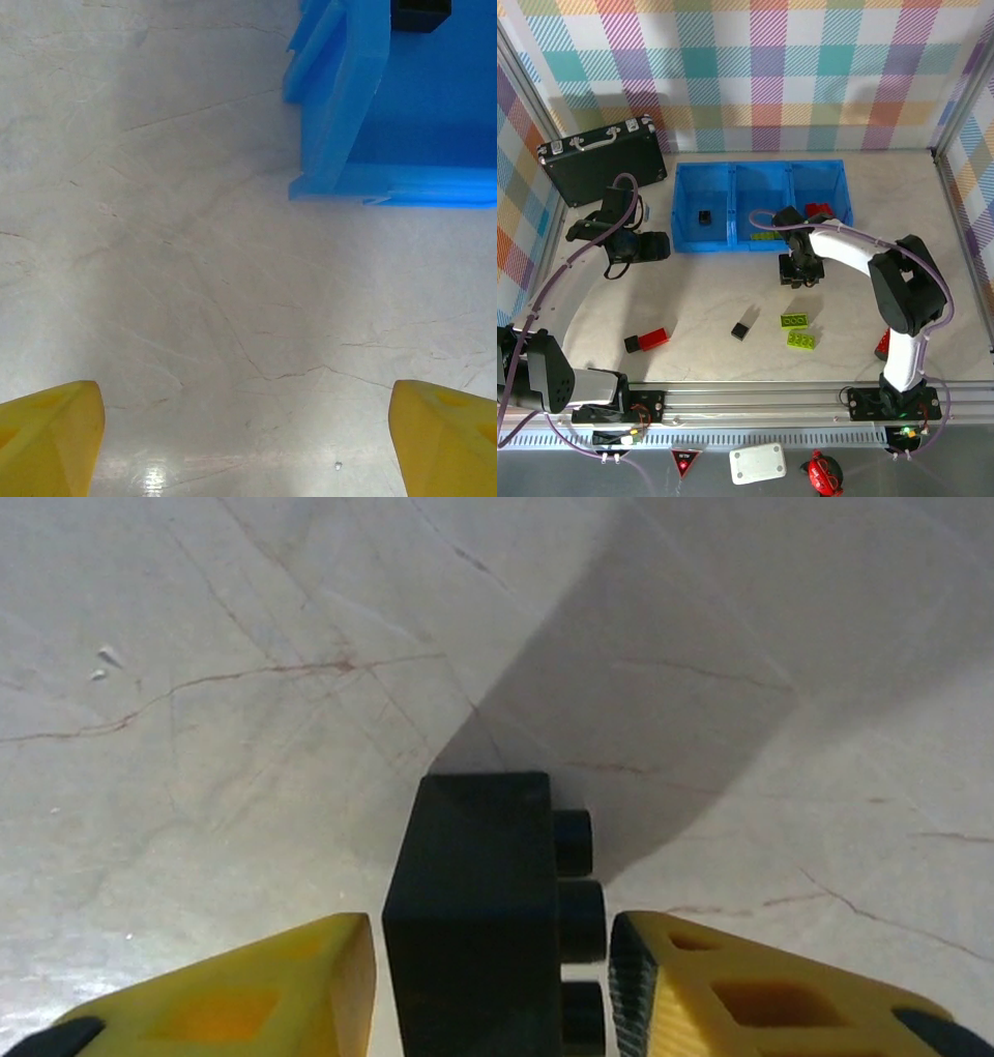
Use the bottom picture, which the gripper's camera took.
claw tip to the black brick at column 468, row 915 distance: 1 inch
